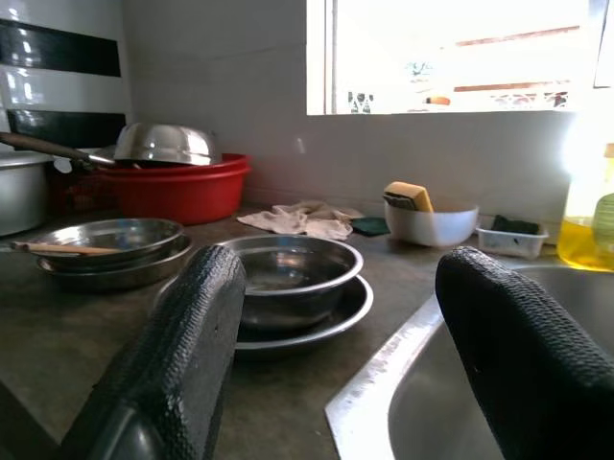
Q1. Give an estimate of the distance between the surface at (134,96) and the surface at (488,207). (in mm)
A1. 940 mm

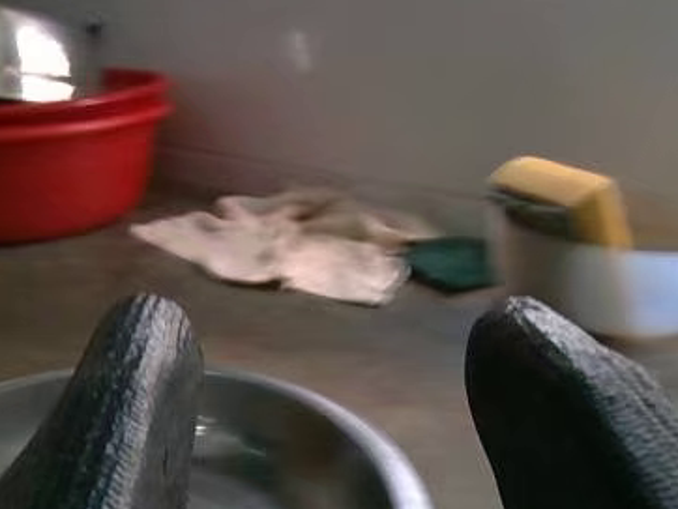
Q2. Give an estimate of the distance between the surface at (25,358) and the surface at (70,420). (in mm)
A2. 336 mm

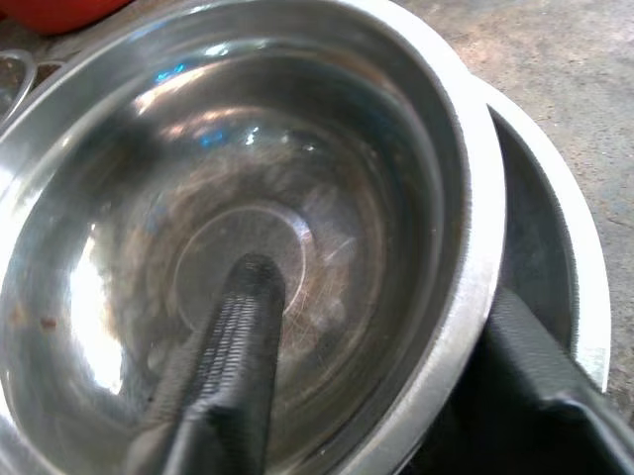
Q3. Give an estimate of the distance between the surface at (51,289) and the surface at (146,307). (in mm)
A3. 32 mm

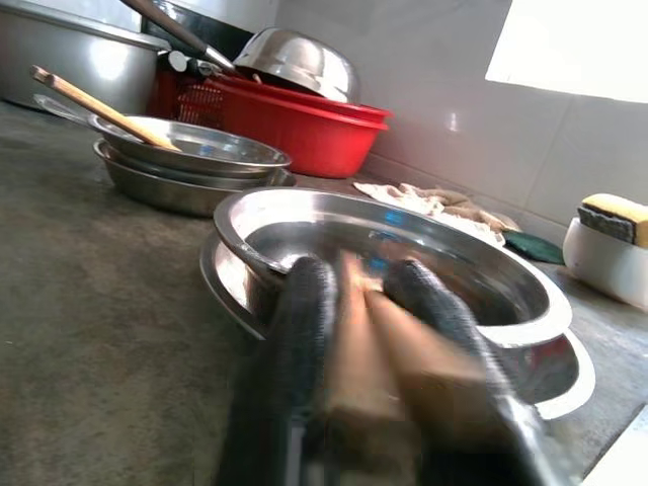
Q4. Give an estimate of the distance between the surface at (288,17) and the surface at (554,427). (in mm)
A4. 970 mm

